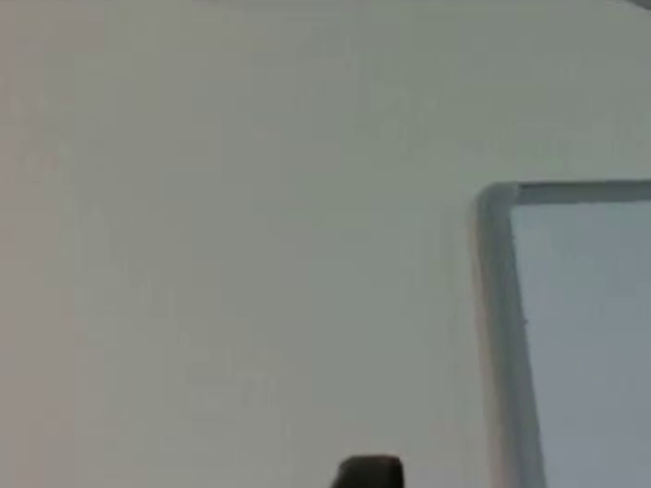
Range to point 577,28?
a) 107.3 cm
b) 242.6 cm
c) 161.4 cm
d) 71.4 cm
d
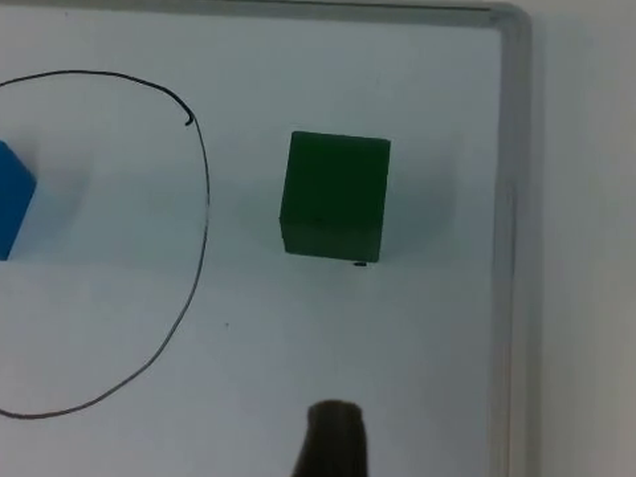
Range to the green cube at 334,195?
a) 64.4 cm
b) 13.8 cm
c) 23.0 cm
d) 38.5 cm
d
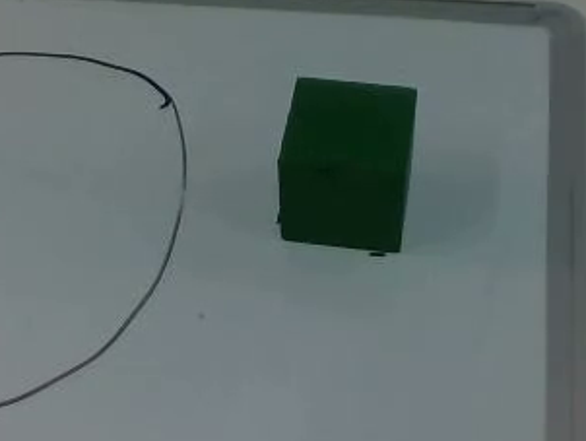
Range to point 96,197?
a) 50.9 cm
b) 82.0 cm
a
